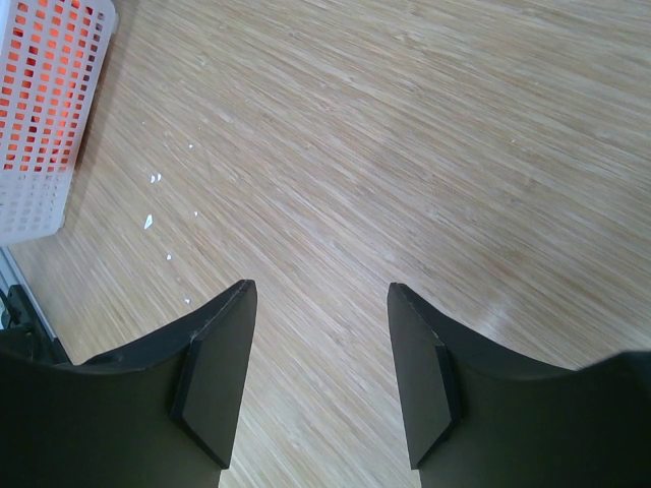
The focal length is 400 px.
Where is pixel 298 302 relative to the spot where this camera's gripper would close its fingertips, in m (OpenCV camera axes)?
(-0.017, 0.023, 0.130)

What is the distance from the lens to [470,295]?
0.21 meters

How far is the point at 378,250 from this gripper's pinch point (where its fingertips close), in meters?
0.10

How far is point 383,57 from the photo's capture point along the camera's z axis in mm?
245

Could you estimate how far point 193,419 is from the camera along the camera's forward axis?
0.08 metres

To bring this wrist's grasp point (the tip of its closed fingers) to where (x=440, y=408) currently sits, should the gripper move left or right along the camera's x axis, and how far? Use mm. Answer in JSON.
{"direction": "right", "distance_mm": 26}

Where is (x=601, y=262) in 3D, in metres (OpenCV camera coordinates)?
(0.126, 0.009, 0.181)

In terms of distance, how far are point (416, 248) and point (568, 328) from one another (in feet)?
0.28

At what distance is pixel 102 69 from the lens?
0.43 metres

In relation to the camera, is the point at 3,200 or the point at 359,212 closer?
the point at 359,212

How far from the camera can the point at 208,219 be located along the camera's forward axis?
334 mm

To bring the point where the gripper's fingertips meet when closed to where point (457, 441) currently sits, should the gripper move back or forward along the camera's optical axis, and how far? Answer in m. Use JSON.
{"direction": "back", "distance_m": 0.077}

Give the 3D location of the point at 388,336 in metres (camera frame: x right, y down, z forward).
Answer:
(0.037, 0.056, 0.241)

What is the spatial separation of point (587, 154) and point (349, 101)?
14.0 cm

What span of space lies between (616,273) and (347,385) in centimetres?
16.2

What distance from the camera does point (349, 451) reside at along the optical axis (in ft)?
0.84

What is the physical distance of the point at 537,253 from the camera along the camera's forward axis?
0.644ft

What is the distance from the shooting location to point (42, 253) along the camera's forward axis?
1.701ft

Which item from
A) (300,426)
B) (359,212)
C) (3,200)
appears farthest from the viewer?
(3,200)

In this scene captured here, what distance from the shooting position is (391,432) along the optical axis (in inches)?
9.42

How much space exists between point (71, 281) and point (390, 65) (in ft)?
1.44

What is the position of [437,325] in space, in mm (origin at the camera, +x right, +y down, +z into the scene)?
(28, 21, 100)

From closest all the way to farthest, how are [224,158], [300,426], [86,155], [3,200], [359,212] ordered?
[359,212] < [300,426] < [224,158] < [3,200] < [86,155]

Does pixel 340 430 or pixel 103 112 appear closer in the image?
pixel 340 430

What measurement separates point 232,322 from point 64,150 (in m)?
0.43

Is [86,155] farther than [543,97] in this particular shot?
Yes

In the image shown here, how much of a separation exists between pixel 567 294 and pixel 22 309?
0.61 metres
